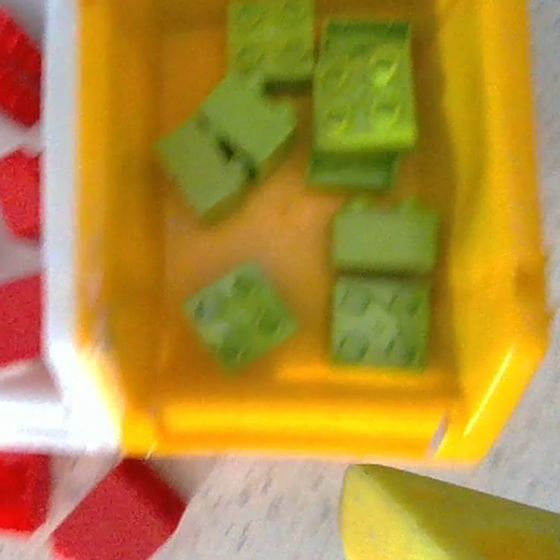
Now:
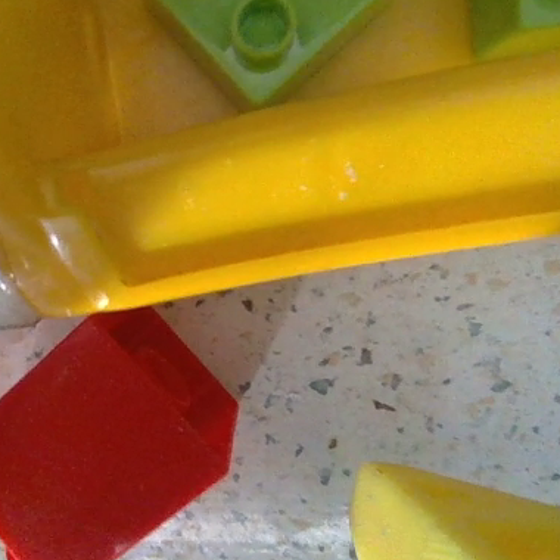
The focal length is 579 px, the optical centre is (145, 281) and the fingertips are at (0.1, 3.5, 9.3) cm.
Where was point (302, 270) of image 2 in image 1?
[227, 452]
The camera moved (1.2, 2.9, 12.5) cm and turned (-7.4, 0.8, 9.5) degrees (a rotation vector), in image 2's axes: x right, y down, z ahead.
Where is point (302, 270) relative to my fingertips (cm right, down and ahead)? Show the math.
Same point in image 1: (227, 452)
Lens distortion: small
Without the rotation = (227, 452) rotated by (7.4, -0.8, -9.5) degrees = (237, 359)
Parallax in y = 359 - 270 = 89 px
Pixels from centre = 359 - 281 = 78 px
Depth = (focal length · move down - pixels from centre · move ahead) / parallax = (579 · 2.9 - 78 · 12.5) / 89 = (1679.1 - 975) / 89 = 704.1 / 89 = 7.9 cm
Right of the camera = (x - centre x) · depth / focal length = (302 - 145) · 7.9 / 579 = 2.1 cm
Down from the camera = (y - centre y) · depth / focal length = (270 - 281) · 7.9 / 579 = -0.2 cm
Offset = (right, down, depth) - fingertips = (2.1, -0.2, 7.9) - (0.1, 3.5, 9.3) = (2.0, -3.7, -1.4) cm
Is that point where the fingertips would close? no
